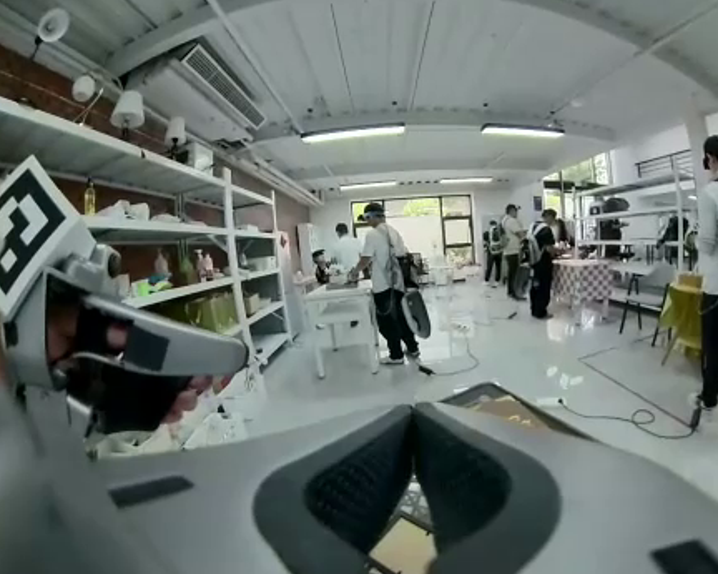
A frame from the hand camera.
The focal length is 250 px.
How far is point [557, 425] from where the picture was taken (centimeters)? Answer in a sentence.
Measured from the camera, point [557, 425] is 43.5 centimeters away.
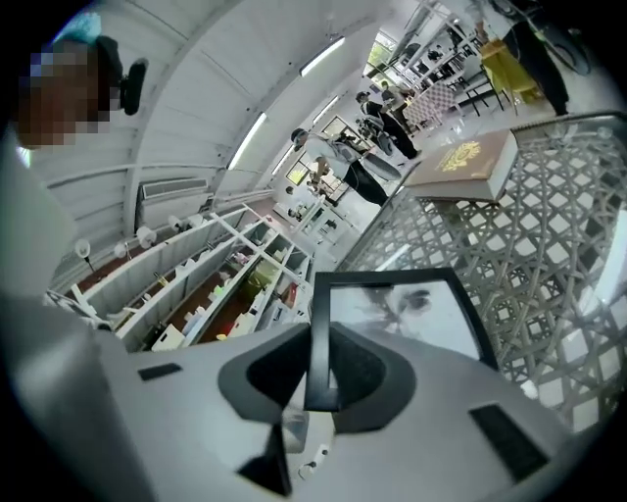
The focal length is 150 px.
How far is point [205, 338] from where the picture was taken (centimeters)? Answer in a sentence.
Measured from the camera, point [205, 338] is 129.0 centimeters away.
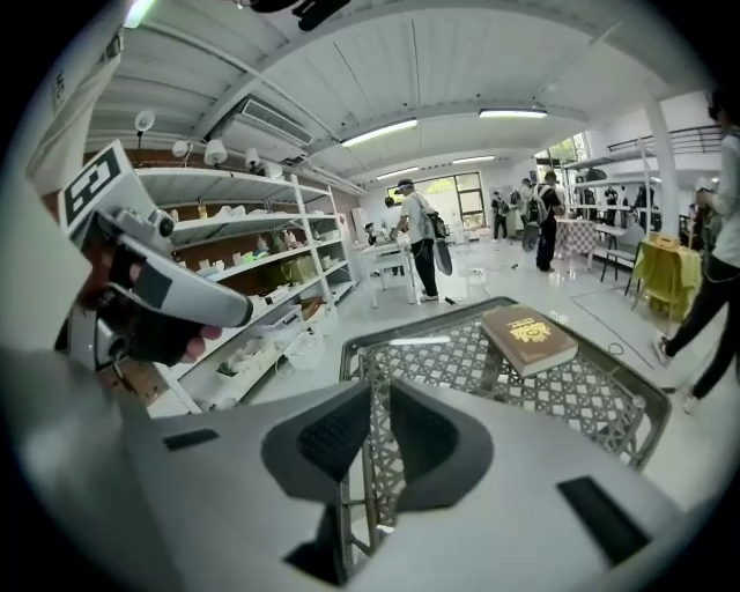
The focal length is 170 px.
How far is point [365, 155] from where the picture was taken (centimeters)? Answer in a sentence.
Measured from the camera, point [365, 155] is 344.5 centimeters away.
